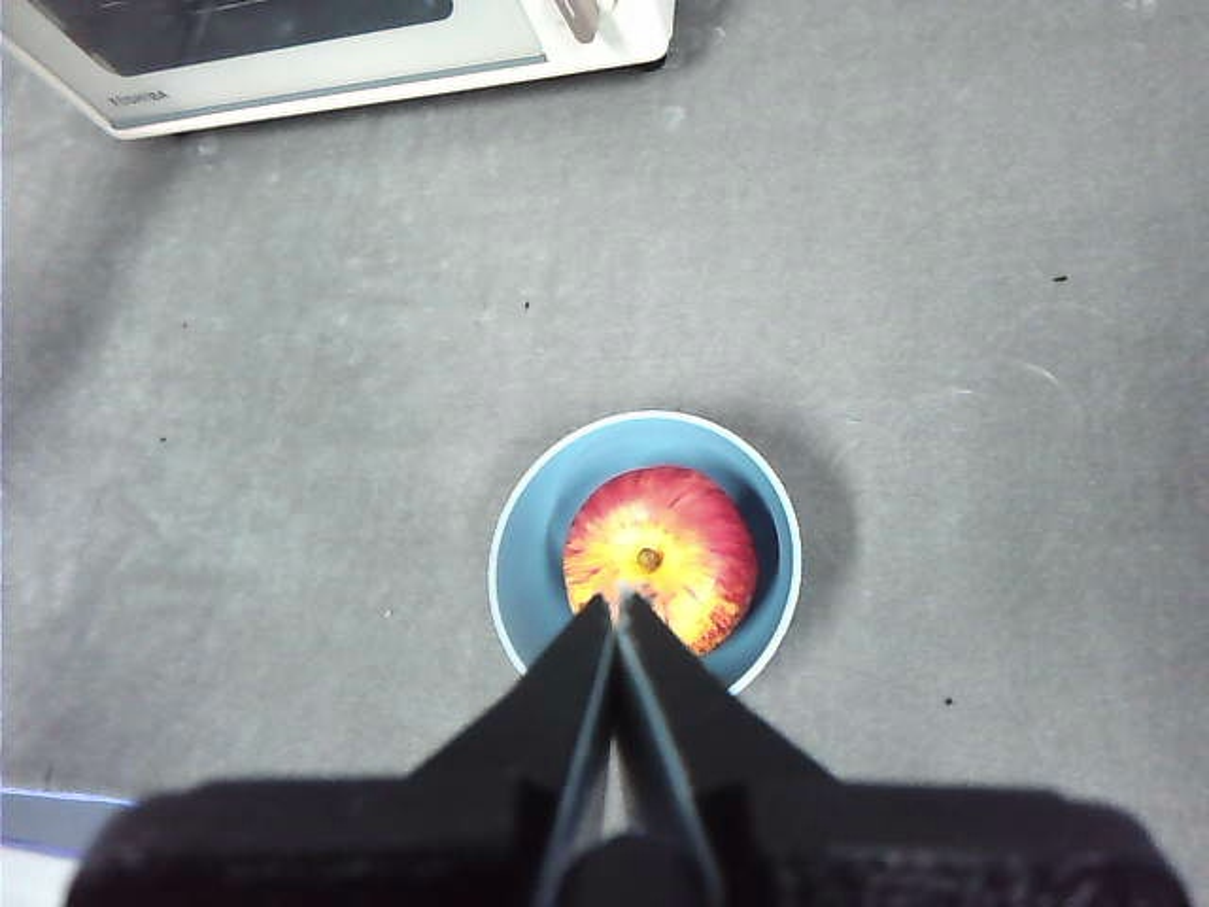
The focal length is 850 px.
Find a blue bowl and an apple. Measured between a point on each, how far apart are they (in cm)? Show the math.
Blue bowl: at (531, 609), depth ~ 33.9 cm
Apple: at (656, 533), depth ~ 30.9 cm
Gap in the image plane ~ 5.9 cm
Depth gap = 33.9 - 30.9 = 3.0 cm
Distance = sqrt(gap in the image plane**2 + depth gap**2) = sqrt(5.9**2 + 3.0**2) = 6.6 cm
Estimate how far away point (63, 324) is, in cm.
53.0
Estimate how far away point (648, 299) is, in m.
0.422
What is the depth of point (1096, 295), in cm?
36.3
